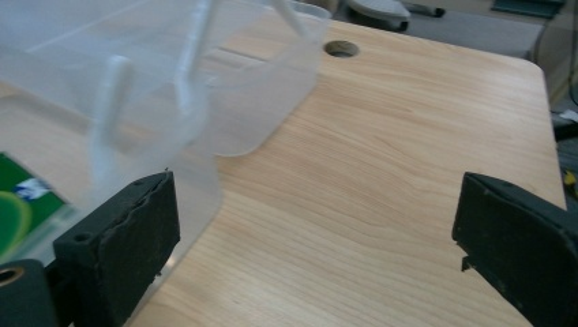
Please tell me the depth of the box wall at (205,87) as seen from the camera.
0.171 metres
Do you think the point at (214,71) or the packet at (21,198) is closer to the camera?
the packet at (21,198)
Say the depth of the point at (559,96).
1.223 metres
